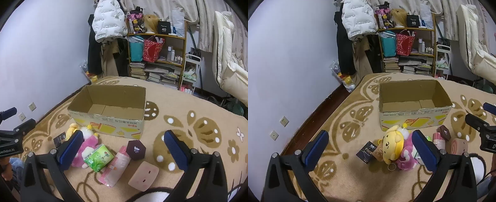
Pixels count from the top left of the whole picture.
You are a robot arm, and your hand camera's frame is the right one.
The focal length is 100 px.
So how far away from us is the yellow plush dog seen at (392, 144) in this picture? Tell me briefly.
The estimated depth of the yellow plush dog seen at (392, 144) from the camera is 23.2cm.
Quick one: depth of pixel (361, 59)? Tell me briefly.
The estimated depth of pixel (361, 59) from the camera is 115.6cm.
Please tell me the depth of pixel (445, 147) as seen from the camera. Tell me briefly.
Along the camera's viewing axis, pixel (445, 147) is 23.8cm out.
